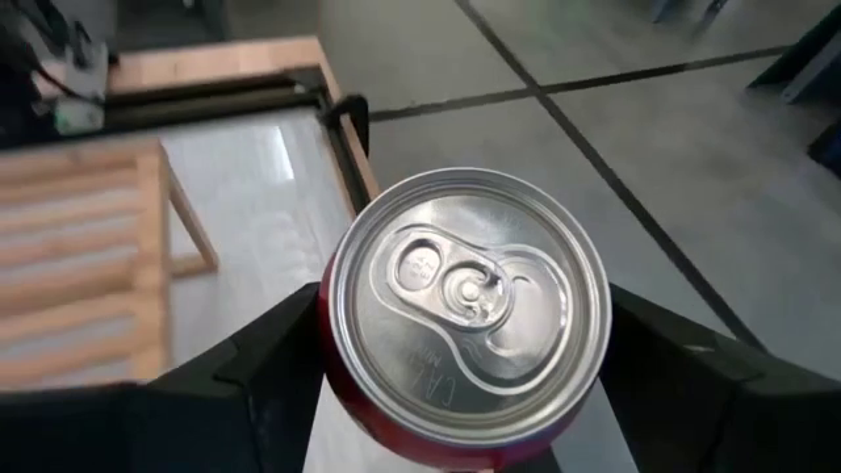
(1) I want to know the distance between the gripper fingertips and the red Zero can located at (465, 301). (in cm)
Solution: around 2.4 cm
